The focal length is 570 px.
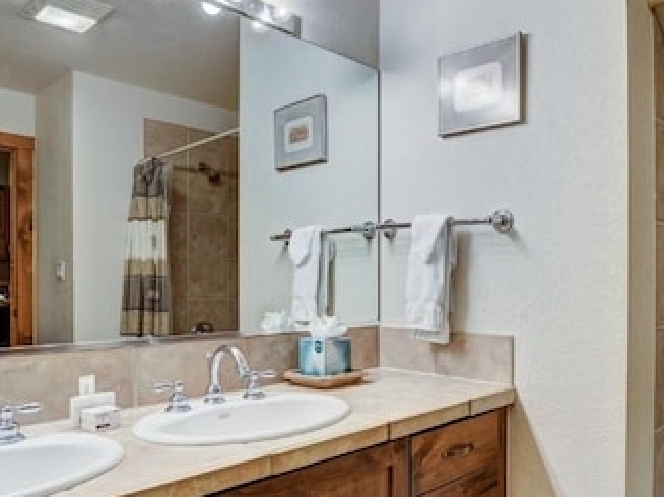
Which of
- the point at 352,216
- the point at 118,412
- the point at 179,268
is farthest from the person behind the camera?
the point at 352,216

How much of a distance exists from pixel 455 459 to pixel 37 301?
111 centimetres

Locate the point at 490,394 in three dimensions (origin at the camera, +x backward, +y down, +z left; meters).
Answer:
(-1.56, 0.42, -0.46)

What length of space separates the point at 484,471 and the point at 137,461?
929 millimetres

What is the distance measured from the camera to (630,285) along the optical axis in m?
1.39

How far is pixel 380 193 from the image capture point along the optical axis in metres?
2.12

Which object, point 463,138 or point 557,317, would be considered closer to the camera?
point 557,317

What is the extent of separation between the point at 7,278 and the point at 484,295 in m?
1.24

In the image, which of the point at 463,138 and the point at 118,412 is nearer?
the point at 118,412

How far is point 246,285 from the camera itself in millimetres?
1904

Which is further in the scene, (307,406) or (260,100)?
(260,100)

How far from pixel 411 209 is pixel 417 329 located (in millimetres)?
436

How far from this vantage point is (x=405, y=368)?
6.53ft

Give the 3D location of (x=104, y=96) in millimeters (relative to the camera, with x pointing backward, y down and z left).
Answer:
(-1671, -396, 573)

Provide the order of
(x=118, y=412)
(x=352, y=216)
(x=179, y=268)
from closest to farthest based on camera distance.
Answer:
(x=118, y=412), (x=179, y=268), (x=352, y=216)

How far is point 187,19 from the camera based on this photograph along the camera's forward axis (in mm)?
1809

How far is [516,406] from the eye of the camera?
5.34ft

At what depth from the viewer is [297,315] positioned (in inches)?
78.4

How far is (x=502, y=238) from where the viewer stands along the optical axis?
169 centimetres

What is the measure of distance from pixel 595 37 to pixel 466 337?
97 centimetres

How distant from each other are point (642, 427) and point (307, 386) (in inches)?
39.0

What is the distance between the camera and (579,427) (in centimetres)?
147

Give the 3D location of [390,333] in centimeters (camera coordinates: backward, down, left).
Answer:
(-205, 31, -23)
